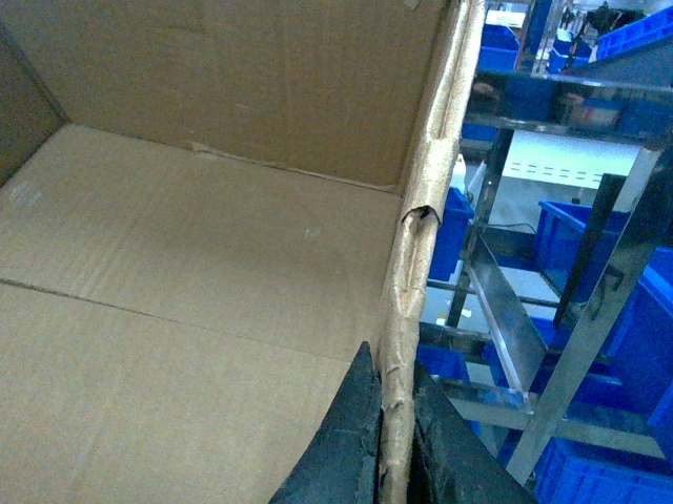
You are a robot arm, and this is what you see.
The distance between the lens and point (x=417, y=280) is 3in.
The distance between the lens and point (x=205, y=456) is 9in.
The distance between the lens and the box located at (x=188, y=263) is 11in.
